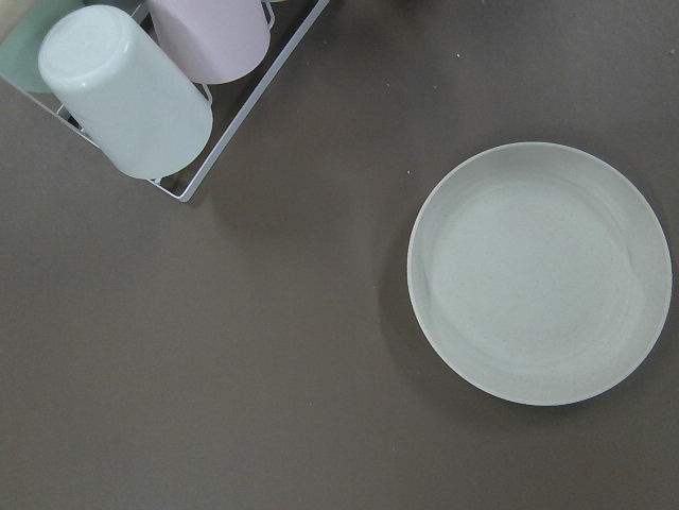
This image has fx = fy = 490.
The plate at 541,271 lies at roughly 0.39 m from the camera.
In camera coordinates, point 245,236 has a depth of 0.40 m.
Point 529,489 has a depth from the camera of 0.38 m.
